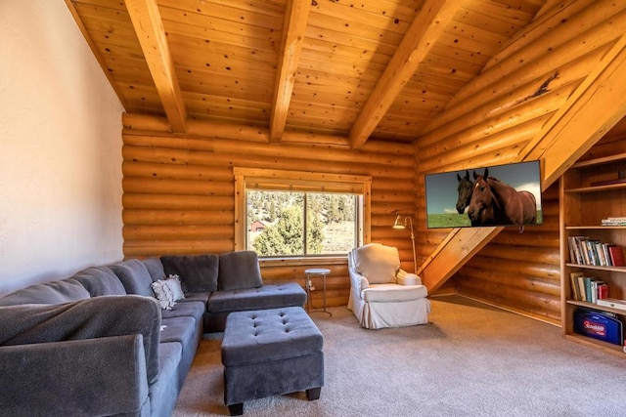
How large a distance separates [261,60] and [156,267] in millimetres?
2736

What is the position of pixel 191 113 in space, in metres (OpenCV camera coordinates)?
(-1.76, -1.37, 3.91)

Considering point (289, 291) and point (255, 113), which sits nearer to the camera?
point (289, 291)

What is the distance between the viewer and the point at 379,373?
7.48 feet

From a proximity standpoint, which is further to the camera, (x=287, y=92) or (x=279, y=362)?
(x=287, y=92)

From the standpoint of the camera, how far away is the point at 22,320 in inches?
47.6

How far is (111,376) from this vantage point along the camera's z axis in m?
1.17

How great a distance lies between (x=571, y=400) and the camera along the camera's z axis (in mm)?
1889

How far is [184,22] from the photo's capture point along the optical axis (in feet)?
9.18

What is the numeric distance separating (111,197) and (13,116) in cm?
161

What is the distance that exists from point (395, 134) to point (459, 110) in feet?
3.39

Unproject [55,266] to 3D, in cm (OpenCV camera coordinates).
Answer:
(-218, 49, 230)

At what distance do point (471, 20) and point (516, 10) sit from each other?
0.47 meters

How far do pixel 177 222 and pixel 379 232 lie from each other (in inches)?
125

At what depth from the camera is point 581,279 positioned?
2.88 metres

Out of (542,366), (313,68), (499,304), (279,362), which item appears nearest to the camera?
(279,362)

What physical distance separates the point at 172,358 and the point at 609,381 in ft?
10.6

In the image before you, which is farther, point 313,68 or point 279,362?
point 313,68

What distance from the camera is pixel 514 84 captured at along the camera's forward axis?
317 cm

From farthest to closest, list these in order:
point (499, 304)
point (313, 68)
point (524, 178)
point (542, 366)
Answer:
point (499, 304), point (313, 68), point (524, 178), point (542, 366)

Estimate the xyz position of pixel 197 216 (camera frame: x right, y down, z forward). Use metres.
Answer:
(-1.66, 0.11, 3.90)

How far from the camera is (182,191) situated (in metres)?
3.85

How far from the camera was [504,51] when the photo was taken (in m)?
3.33
